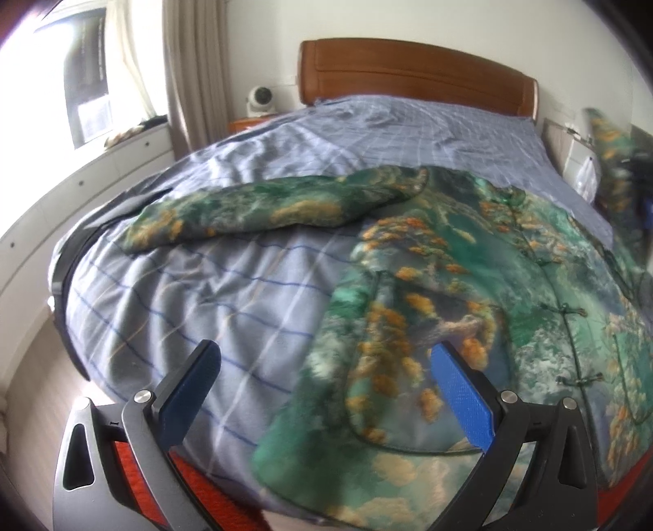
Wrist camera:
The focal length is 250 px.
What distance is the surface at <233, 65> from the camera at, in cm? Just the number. 172.5
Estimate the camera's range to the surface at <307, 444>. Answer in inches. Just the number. 5.2
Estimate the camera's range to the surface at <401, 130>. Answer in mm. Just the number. 999
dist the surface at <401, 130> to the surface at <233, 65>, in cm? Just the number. 197.3
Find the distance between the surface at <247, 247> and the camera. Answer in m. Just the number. 0.330
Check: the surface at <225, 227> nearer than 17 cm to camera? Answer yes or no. No.
